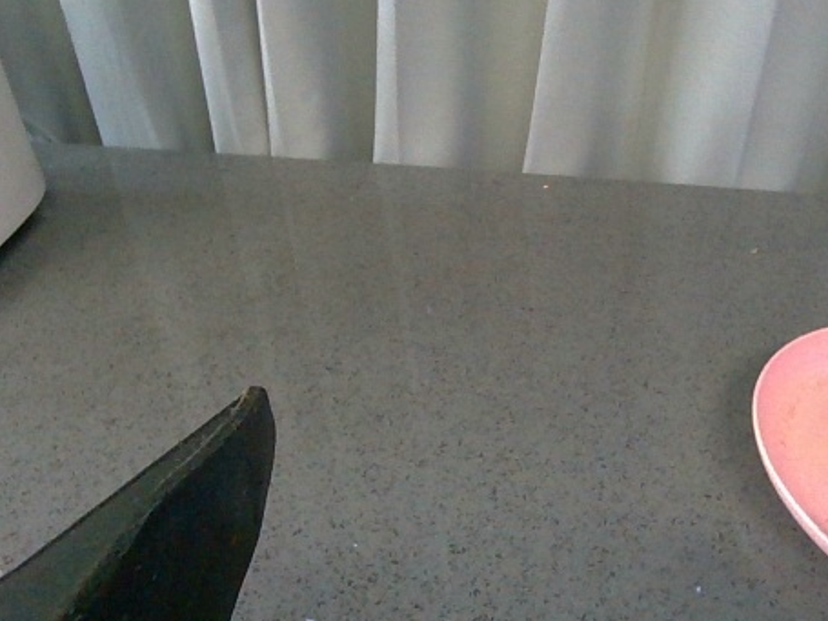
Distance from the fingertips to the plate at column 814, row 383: 40.6 cm.
